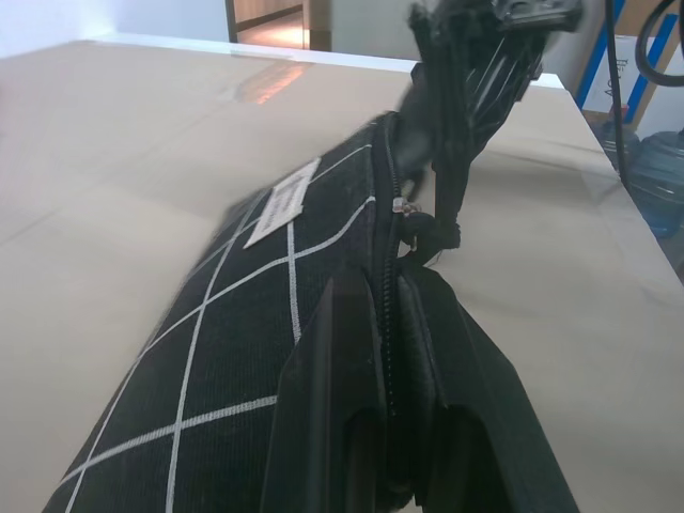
I'd like the distance from the camera to the fabric at (255, 331).
12.8 centimetres.

Depth-wise, how much farther is the surface at (98, 356) than the surface at (245, 273)?
3.3 centimetres.

i need the depth for the surface at (316, 253)
13.4 centimetres.

Depth of the surface at (275, 92) from the viewer?
52.6 centimetres.

Nearer to camera: the surface at (623, 330), or the surface at (222, 145)?
The surface at (623, 330).

How far into the scene is the surface at (34, 306), counting from the camera?
21.5 centimetres.

How far would I have to move to get from the fabric at (255, 331) to the surface at (275, 92) in a straight line?
46.1 centimetres.

